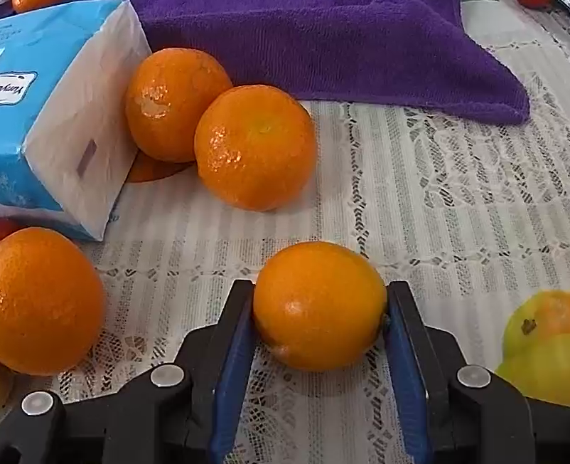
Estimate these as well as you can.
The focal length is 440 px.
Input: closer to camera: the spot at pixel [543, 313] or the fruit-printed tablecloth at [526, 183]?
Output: The spot at pixel [543, 313]
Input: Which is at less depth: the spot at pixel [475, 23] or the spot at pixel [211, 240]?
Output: The spot at pixel [211, 240]
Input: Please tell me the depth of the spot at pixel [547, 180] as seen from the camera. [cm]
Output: 15 cm
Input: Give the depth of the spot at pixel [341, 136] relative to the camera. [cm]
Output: 17 cm
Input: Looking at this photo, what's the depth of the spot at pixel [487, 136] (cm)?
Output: 16 cm
